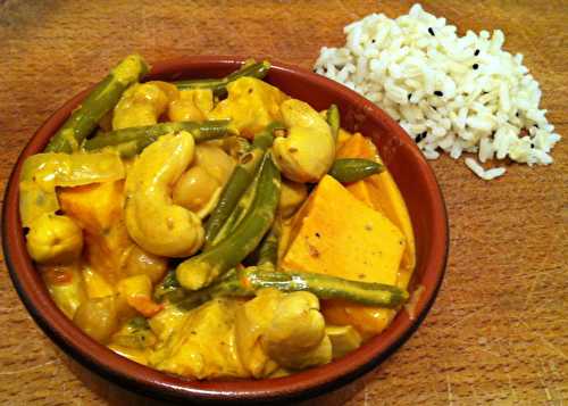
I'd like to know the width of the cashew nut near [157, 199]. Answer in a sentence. A gripper closing on the cashew nut near [157, 199] needs an opening of about 1.6 centimetres.
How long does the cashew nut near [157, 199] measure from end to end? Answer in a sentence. The longest side of the cashew nut near [157, 199] is approximately 2.9 centimetres.
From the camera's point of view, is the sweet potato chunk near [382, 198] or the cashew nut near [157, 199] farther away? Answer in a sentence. Of the cashew nut near [157, 199] and the sweet potato chunk near [382, 198], the one farther from the camera is the sweet potato chunk.
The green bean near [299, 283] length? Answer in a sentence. From one end to the other, the green bean near [299, 283] is roughly 5.4 centimetres.
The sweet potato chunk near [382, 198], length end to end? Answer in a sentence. Lengthwise, the sweet potato chunk near [382, 198] comes in at around 4.2 centimetres.
